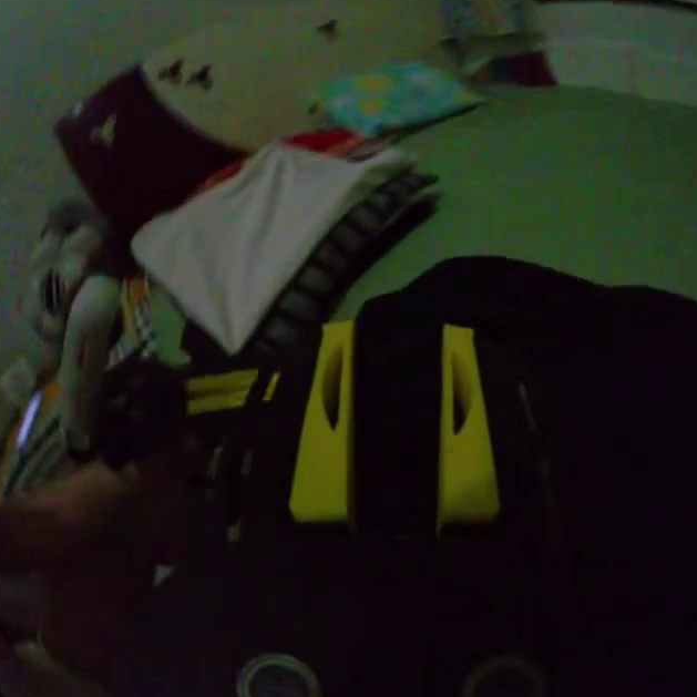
For this image, determine the depth of the point at (294, 119).
a) 73.1 cm
b) 103.5 cm
Answer: b)
For this image, determine the depth of the point at (360, 69).
a) 52.6 cm
b) 101.8 cm
Answer: b)
For this image, determine the depth of the point at (407, 119).
a) 90.6 cm
b) 48.0 cm
Answer: a)
For this image, determine the depth of the point at (365, 70).
a) 102.0 cm
b) 70.4 cm
c) 147.7 cm
Answer: a)
